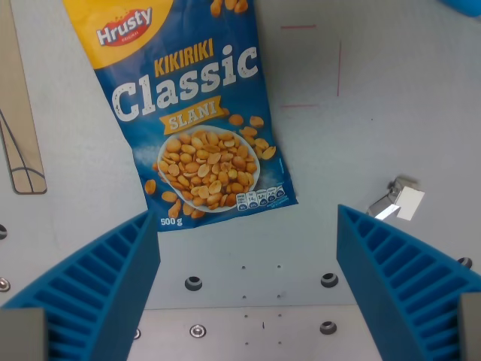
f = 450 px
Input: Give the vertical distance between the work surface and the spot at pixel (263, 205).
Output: 0.9 in
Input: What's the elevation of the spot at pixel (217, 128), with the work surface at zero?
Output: 1.3 in
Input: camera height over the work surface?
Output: 15.5 in
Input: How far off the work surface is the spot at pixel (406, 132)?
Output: 0.0 in
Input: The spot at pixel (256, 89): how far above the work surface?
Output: 1.3 in
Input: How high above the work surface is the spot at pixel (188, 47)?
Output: 1.2 in
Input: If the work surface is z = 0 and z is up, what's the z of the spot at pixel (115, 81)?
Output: 1.0 in
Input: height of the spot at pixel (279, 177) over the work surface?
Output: 0.8 in
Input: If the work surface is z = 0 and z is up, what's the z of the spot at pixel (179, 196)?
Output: 0.6 in
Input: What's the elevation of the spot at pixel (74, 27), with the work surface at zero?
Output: 0.7 in
